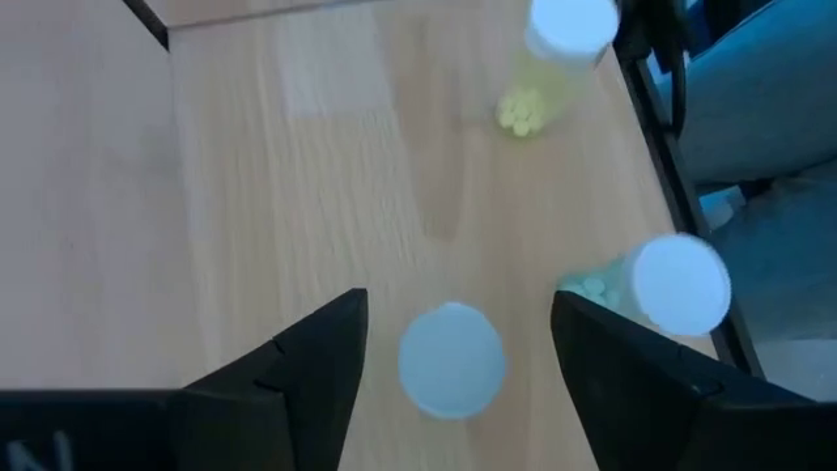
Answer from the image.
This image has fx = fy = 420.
Q1. Suppose the image is mirrored top-to-bottom; is the green bottle at (667,285) then positioned lower in it than the white-capped medicine bottle at (451,363)?
A1. yes

Q2. Going sideways from the right border of the picture to the green bottle at (667,285), would the path cross the white-capped medicine bottle at (451,363)'s horizontal position?
A2. no

Q3. Which edge should a side-to-side scan start from, left or right, if the white-capped medicine bottle at (451,363) is meant to come ahead of the green bottle at (667,285)?
A3. left

